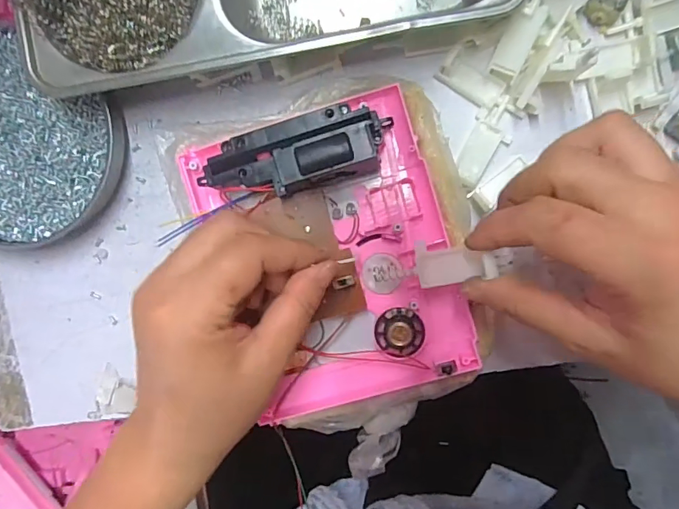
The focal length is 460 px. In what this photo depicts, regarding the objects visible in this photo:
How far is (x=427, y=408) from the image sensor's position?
0.439 meters

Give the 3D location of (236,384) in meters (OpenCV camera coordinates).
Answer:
(-0.045, 0.056, 0.200)

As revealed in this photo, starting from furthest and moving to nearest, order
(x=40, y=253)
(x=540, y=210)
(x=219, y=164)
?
(x=40, y=253) → (x=219, y=164) → (x=540, y=210)

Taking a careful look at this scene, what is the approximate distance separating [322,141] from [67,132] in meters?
0.182

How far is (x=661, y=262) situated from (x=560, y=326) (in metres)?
0.050

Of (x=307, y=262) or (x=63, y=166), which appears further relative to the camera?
(x=63, y=166)

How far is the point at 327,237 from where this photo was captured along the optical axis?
263 millimetres

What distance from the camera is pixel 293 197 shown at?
0.858 ft

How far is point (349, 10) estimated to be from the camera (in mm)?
281

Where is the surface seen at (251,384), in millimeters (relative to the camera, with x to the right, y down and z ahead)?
(-39, 58, 204)

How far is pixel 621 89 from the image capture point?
26.9 centimetres

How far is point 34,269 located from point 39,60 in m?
0.139

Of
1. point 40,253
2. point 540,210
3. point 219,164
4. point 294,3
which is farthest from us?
point 40,253

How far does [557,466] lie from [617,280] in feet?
0.912

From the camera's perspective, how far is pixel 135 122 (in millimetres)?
304

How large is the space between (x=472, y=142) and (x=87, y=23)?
0.763 ft

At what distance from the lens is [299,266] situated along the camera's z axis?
0.709ft

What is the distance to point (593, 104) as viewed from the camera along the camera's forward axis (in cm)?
27.6

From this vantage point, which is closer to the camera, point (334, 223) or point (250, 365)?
point (250, 365)

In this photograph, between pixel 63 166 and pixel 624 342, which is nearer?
pixel 624 342

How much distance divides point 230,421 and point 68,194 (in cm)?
20.0

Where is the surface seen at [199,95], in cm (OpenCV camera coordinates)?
(-9.1, -10.4, 30.0)

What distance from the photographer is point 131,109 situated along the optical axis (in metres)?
0.304
